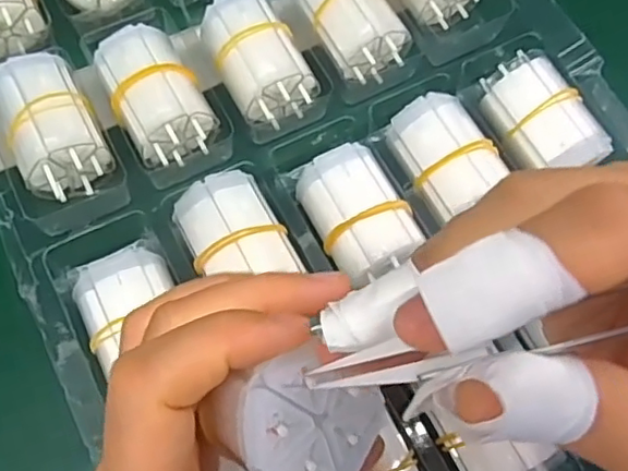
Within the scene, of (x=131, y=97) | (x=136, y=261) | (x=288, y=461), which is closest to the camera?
(x=288, y=461)

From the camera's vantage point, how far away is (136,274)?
0.862 ft

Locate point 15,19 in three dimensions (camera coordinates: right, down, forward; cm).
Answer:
(-14.5, -10.5, 31.6)

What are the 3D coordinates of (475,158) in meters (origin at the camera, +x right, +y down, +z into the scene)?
(0.071, -0.034, 0.285)

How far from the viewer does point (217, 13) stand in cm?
31.1

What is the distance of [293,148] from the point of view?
329 millimetres

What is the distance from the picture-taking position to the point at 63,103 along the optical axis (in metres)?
0.29

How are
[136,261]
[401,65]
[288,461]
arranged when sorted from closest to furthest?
1. [288,461]
2. [136,261]
3. [401,65]

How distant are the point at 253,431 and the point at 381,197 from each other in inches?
5.78

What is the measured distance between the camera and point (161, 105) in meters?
0.29

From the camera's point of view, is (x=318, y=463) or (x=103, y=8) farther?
(x=103, y=8)

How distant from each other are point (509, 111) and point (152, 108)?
164 millimetres

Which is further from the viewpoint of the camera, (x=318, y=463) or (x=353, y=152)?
(x=353, y=152)

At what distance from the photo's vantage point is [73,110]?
0.29 m

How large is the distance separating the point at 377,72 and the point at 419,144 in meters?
0.06

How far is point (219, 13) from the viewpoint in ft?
1.02

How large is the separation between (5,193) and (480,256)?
9.10 inches

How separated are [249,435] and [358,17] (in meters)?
0.22

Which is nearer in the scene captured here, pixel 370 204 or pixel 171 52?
pixel 370 204

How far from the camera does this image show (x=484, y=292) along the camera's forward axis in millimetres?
116

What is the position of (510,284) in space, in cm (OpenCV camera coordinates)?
(3.5, 0.9, 11.5)

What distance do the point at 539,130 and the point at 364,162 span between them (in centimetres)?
8.4

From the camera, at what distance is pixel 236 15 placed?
12.12 inches
